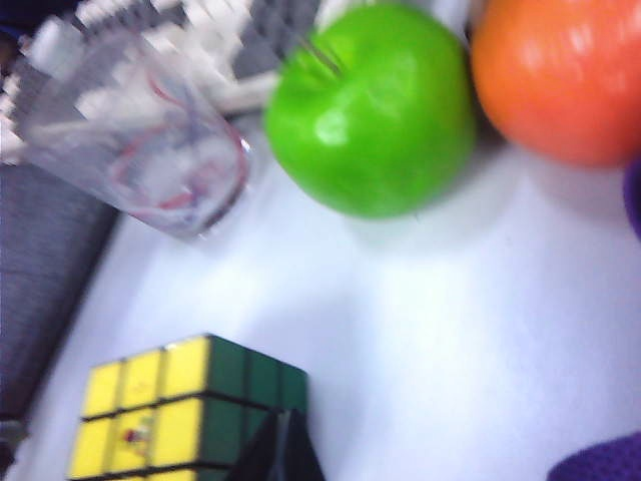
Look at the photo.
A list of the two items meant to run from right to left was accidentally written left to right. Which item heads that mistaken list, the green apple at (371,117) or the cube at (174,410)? the cube
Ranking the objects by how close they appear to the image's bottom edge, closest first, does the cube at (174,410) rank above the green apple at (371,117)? yes
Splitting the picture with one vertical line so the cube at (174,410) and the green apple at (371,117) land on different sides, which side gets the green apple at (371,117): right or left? right
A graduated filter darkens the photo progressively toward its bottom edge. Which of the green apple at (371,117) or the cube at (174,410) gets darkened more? the cube
